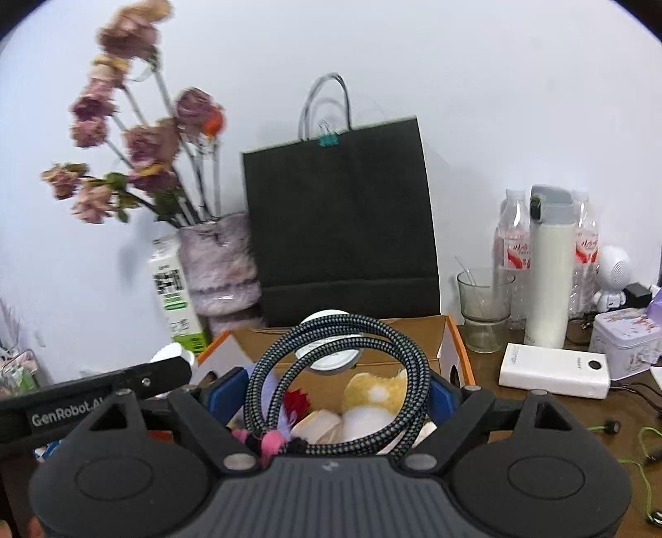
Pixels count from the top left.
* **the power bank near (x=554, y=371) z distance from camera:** 0.289m
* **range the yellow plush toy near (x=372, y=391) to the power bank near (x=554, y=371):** 0.225m
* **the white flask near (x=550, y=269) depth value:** 0.311m
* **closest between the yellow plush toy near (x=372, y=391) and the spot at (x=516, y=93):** the yellow plush toy near (x=372, y=391)
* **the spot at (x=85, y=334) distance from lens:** 0.802m
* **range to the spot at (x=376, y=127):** 0.336m
